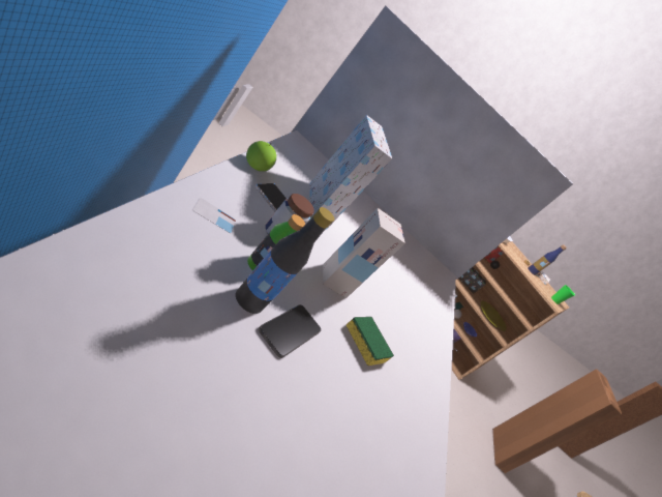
Out of the card near (x=214, y=215) and the box near (x=351, y=169), the one further from the camera is the box.
Seen from the camera, the sponge near (x=369, y=341) lies at a depth of 90.7 centimeters.
From the viewpoint, the surface at (x=544, y=441) is farther than the surface at (x=336, y=179) by approximately 107.0 centimeters.
The distance between the camera and the surface at (x=377, y=98) comes out to 141.9 centimeters.
